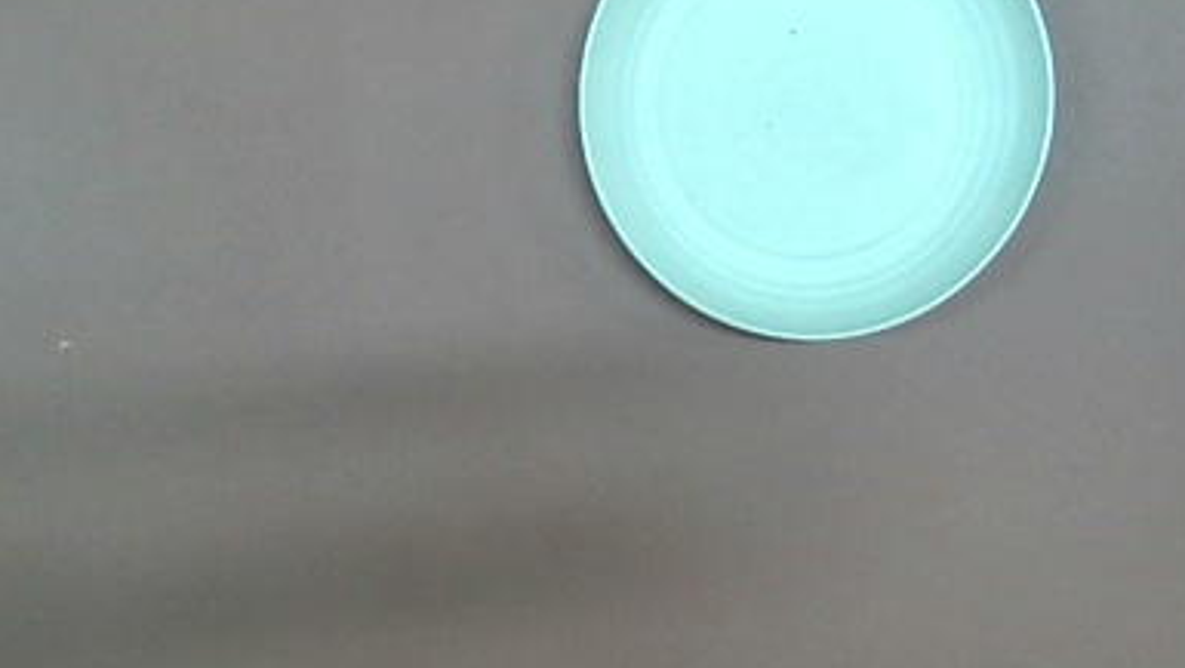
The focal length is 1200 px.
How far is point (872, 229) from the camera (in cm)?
58.7
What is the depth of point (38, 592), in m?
0.616
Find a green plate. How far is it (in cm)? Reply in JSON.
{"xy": [814, 96], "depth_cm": 58.0}
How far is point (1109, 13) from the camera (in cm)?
57.8
